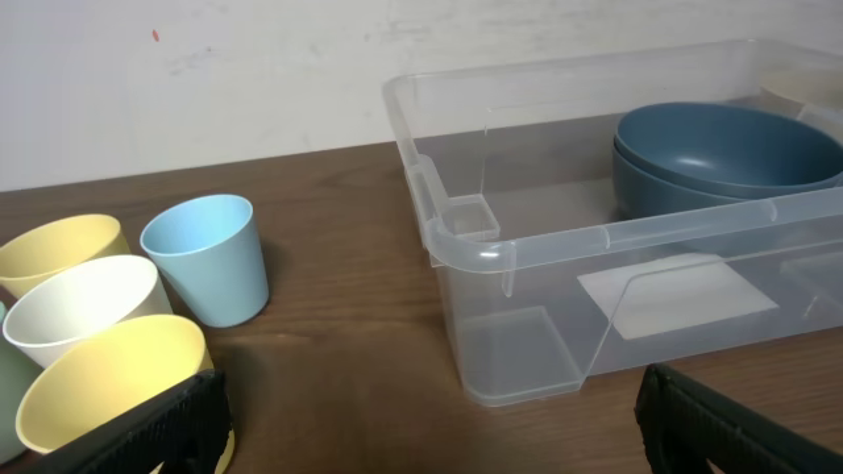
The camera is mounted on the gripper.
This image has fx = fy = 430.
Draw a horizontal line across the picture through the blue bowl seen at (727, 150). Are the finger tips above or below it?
Below
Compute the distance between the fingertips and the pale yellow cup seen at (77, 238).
34.8 centimetres
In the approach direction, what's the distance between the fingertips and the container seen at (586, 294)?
10.6 centimetres
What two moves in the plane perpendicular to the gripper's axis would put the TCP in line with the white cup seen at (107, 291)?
Left by 21.2 centimetres, down by 8.5 centimetres
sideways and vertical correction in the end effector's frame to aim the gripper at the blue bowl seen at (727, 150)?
Right by 29.3 centimetres, down by 3.2 centimetres
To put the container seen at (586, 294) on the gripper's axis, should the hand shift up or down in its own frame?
Down
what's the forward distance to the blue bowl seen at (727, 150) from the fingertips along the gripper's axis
33.5 centimetres
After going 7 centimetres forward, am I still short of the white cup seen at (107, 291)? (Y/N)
Y
